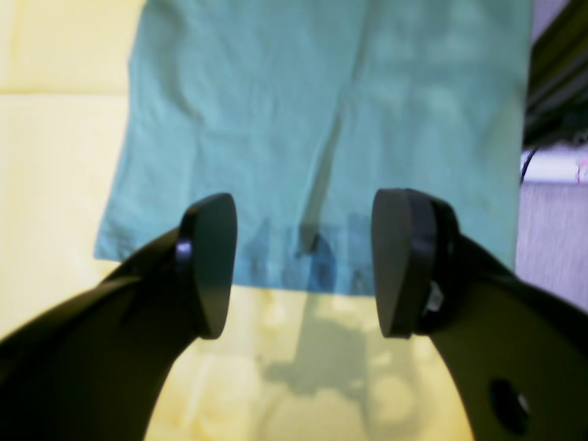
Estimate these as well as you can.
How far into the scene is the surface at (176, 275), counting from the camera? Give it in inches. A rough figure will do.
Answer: ~3 inches
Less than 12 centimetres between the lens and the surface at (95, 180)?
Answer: nope
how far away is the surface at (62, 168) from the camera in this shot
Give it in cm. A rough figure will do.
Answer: ~27 centimetres
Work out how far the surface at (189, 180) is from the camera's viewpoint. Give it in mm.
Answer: ~237 millimetres
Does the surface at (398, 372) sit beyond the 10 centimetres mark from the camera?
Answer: yep
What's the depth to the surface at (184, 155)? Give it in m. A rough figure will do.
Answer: ~0.24 metres
